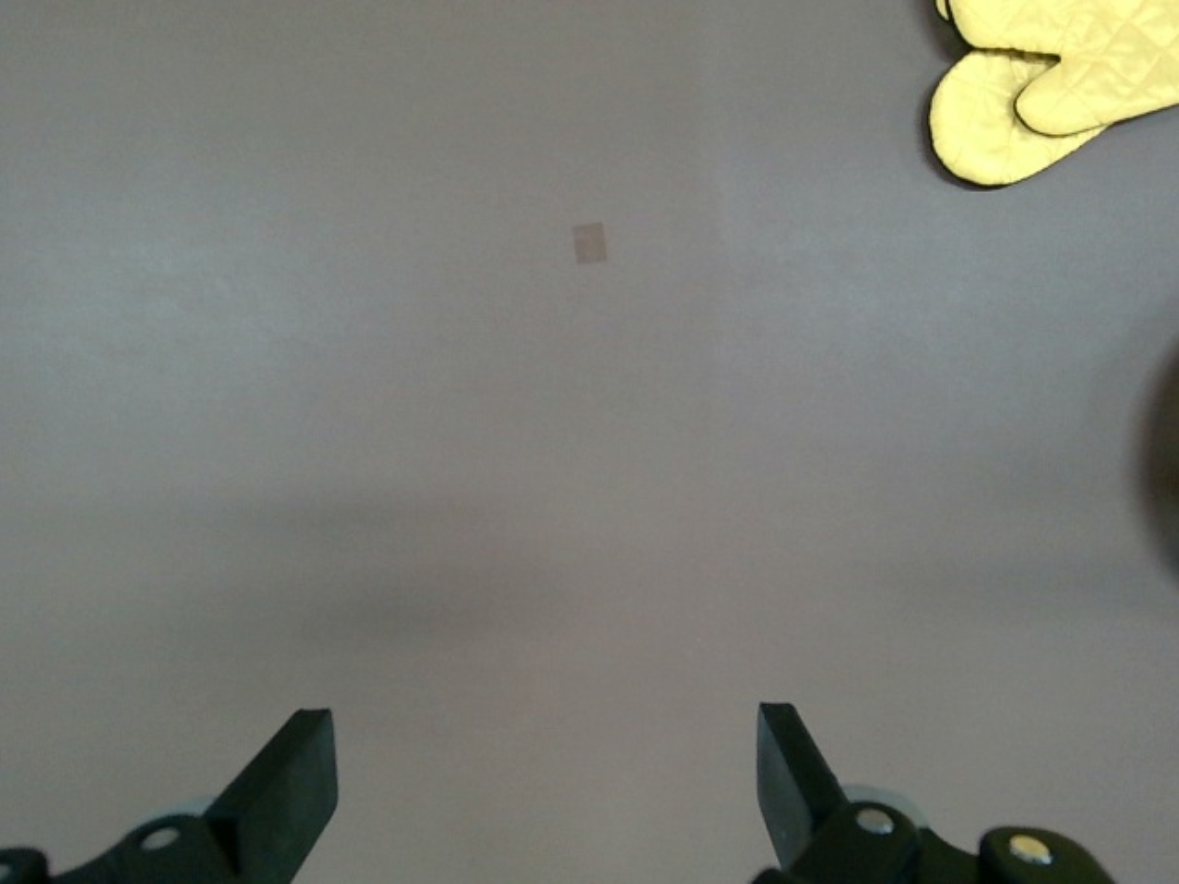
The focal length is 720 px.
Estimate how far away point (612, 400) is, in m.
0.564
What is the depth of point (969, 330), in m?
0.551
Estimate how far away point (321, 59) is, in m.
0.542
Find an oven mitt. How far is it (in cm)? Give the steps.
Pixel: (984, 146)
Edge pixels: (962, 60), (1039, 170)
Size in the image = √((1039 − 962)² + (170 − 60)²) = 134 px
Physical size ≈ 9.9 cm
Depth = focal length × physical size / size in the image = 720 × 9.9 / 134 = 53.2 cm
